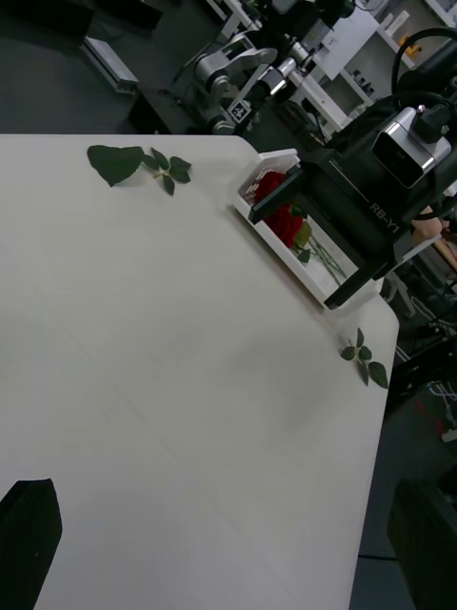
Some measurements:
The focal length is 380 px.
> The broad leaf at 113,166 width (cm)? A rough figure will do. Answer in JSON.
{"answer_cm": 7}
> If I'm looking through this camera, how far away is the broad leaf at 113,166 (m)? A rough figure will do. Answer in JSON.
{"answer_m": 0.59}
